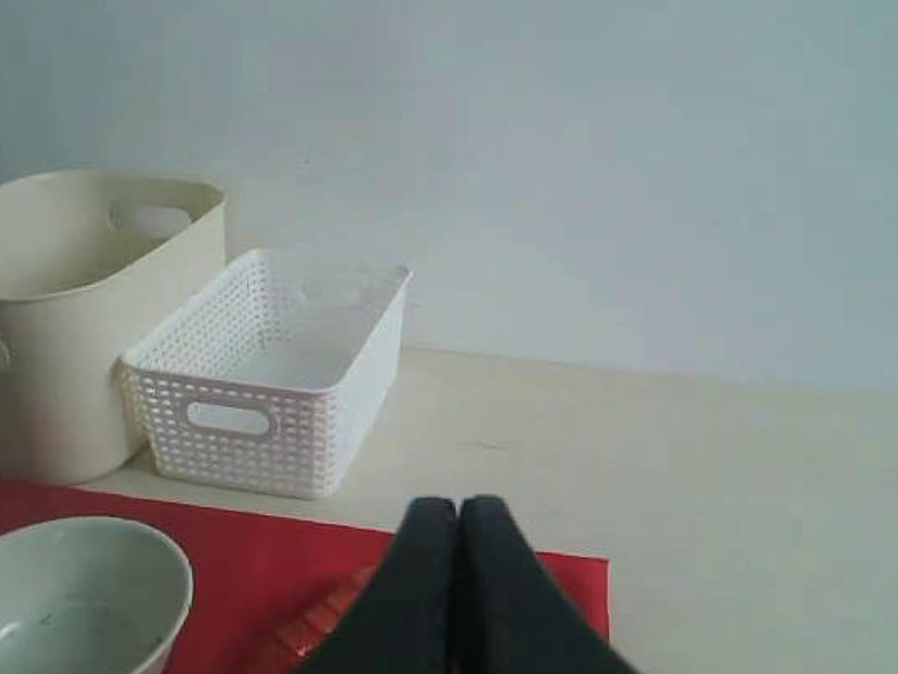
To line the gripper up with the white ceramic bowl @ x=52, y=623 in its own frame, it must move 22 cm down.
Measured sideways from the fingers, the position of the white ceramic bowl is 21 cm to the left.
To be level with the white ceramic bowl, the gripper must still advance 25 cm.
